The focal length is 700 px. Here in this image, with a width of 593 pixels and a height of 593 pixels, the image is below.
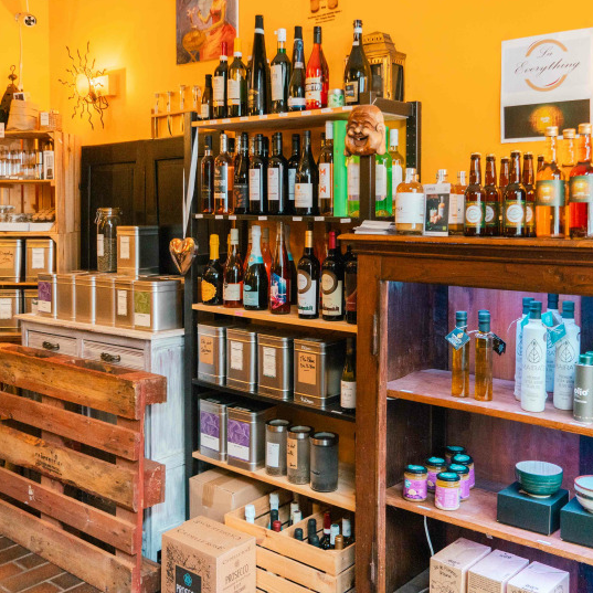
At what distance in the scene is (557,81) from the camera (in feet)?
7.50

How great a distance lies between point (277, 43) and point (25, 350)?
1.80 m

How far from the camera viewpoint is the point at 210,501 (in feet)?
9.52

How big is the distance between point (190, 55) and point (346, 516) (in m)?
2.30

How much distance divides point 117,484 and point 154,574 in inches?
15.0

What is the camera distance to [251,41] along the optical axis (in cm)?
322

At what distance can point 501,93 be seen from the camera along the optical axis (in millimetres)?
2405

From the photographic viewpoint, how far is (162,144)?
138 inches

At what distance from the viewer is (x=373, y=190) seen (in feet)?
7.73

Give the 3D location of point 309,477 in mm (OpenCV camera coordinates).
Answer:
(49, 676, 2631)

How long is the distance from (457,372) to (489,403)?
0.15m

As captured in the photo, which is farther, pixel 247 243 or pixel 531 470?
pixel 247 243

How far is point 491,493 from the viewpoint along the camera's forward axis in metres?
2.28

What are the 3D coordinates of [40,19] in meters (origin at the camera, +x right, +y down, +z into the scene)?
(-1.61, -1.74, 4.41)

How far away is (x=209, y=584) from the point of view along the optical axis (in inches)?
94.8

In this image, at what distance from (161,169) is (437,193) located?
71.4 inches

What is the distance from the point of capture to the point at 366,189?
234 centimetres

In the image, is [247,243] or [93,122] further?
[93,122]

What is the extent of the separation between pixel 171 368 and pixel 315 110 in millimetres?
1240

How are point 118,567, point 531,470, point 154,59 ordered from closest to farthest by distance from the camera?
point 531,470 < point 118,567 < point 154,59

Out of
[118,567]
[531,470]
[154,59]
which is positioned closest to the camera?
[531,470]

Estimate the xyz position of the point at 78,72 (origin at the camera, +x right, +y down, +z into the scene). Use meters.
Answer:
(-1.31, -1.35, 4.21)

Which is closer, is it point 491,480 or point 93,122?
point 491,480
